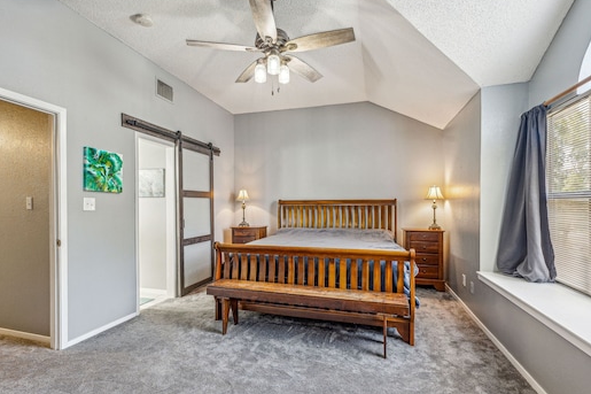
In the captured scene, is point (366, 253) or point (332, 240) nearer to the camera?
point (366, 253)

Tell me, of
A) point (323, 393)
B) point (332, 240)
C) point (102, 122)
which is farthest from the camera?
point (332, 240)

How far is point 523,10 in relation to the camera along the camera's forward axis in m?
2.39

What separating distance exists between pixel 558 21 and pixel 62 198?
4.36 m

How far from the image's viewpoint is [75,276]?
269 centimetres

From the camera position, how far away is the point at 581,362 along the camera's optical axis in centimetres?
161

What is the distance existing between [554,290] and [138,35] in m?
4.46

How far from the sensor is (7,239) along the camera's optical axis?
2.86m

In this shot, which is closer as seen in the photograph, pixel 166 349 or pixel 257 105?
pixel 166 349

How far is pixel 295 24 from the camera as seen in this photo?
3.02 m

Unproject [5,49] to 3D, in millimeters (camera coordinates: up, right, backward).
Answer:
(1099, -2190, -2262)

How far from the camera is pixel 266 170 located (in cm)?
568

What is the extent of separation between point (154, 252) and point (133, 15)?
3.00m

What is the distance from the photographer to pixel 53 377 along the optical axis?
2119 mm

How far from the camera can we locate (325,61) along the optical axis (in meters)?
3.78

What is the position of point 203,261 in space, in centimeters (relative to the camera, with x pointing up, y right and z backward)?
(-104, -147, -470)

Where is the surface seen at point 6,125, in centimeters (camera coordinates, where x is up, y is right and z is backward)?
(68, -279, -286)

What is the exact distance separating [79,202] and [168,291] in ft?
6.14

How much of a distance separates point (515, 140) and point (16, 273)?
16.4 feet

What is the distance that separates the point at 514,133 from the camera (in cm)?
298

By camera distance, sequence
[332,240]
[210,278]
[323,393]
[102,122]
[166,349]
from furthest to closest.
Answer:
[210,278] → [332,240] → [102,122] → [166,349] → [323,393]

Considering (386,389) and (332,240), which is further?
(332,240)

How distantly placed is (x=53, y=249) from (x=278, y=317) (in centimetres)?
226
